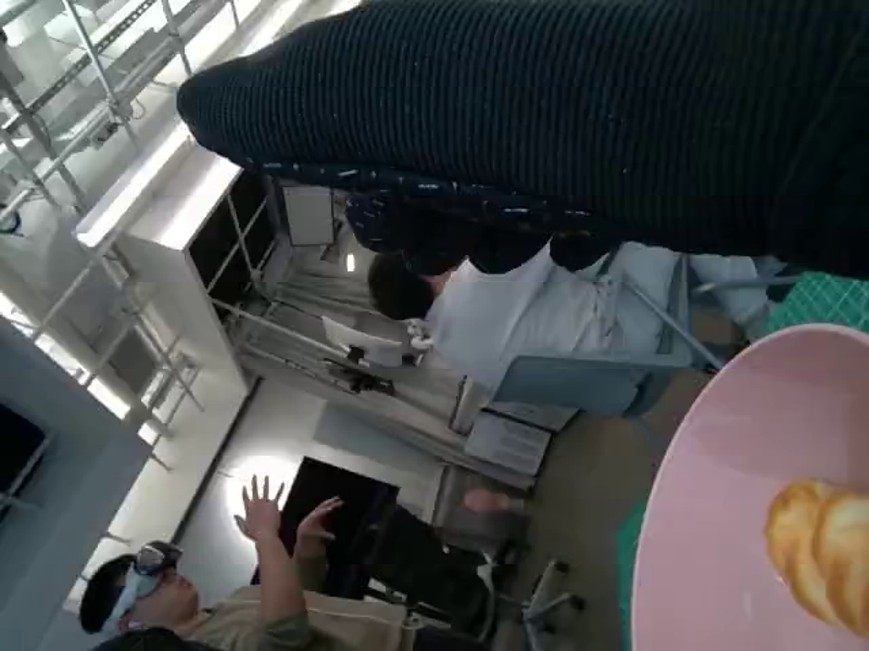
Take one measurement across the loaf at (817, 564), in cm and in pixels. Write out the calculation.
Physical size ≈ 5.6 cm
Edges: (817, 479), (817, 617)
Size in pixels = 617 − 479 = 138 px
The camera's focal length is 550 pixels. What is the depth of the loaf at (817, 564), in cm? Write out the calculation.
Distance = focal length × physical size ÷ size in pixels = 550 × 5.6 ÷ 138 = 22.3 cm
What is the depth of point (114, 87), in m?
2.80
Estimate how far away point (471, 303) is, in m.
1.42
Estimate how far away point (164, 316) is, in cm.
389.6
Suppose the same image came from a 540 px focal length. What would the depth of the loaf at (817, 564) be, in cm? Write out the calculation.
Distance = focal length × physical size ÷ size in pixels = 540 × 5.6 ÷ 138 = 21.9 cm
